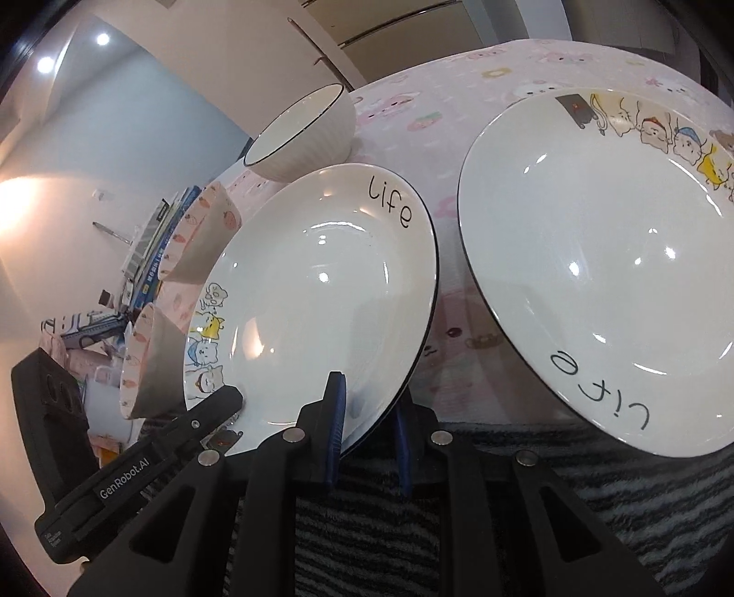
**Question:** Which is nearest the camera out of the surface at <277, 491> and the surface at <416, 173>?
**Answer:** surface at <277, 491>

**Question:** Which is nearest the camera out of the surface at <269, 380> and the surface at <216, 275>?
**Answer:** surface at <269, 380>

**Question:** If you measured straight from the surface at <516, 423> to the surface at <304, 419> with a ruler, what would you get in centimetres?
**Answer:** 8.1

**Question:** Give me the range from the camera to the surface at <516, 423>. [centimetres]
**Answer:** 9.3

